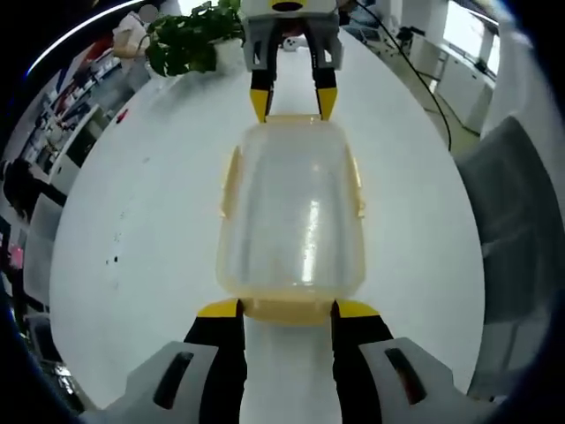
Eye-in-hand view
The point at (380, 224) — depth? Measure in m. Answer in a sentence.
In this image, the depth of the point at (380, 224) is roughly 0.20 m.
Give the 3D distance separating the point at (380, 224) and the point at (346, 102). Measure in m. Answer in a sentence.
The distance from the point at (380, 224) to the point at (346, 102) is 0.26 m.
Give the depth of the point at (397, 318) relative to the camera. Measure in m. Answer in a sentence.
The photo places the point at (397, 318) at a depth of 0.15 m.
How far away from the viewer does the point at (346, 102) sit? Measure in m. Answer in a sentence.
The distance between the lens and the point at (346, 102) is 0.31 m.
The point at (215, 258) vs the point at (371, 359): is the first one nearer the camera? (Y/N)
N
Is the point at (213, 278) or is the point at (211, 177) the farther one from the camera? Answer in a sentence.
Between the point at (213, 278) and the point at (211, 177), the more distant from the lens is the point at (211, 177).
